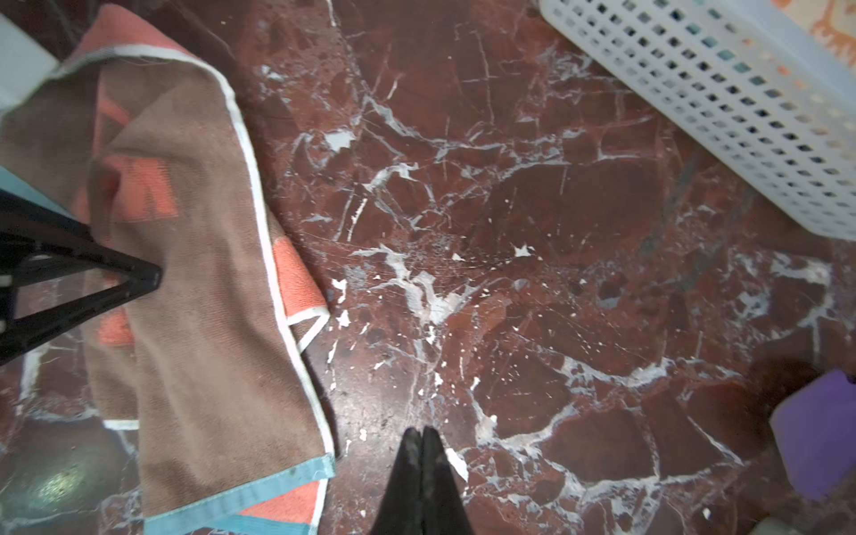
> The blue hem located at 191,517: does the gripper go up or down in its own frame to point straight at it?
down
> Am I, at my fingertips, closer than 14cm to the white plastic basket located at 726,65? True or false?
false
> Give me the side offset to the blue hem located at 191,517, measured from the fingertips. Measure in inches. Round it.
6in to the left
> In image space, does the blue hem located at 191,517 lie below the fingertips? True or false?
true
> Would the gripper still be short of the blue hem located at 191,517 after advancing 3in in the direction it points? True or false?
false
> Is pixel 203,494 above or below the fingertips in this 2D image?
below
